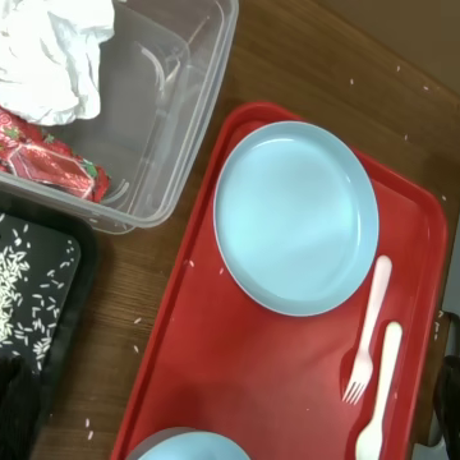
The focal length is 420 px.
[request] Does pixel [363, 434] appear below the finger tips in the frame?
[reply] Yep.
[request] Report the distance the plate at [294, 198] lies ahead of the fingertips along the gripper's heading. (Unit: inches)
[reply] 12.2 in more.
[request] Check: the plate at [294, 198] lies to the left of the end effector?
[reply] nope
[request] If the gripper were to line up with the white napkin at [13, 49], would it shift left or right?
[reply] Confirmed: left.
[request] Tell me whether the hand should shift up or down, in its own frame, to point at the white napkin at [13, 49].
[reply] Move the gripper up.
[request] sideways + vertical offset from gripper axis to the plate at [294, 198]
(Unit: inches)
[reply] The gripper should go 2.2 in right and 3.1 in down.
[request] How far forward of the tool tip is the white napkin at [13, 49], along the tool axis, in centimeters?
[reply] About 23.6 cm.
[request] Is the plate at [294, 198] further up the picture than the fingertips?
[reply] Yep.
